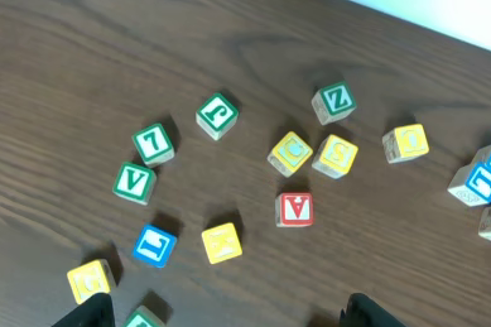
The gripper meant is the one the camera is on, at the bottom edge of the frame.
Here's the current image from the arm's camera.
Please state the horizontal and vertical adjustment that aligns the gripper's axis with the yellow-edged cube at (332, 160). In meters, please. Move 0.102 meters to the right and 0.091 meters down.
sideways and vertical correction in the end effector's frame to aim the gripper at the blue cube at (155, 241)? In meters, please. In the tool frame, pointing the fingers straight at the blue cube at (155, 241) calls for a shift of 0.062 meters to the left and 0.146 meters down.
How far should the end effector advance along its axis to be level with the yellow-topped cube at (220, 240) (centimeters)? 23.4 centimeters or so.
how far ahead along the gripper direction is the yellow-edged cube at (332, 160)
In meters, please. Roughly 0.285 meters.
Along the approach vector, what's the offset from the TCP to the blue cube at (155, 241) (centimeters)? Looks like 23.1 centimeters.
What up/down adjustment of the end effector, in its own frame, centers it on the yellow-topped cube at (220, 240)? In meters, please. Shift 0.146 meters down.
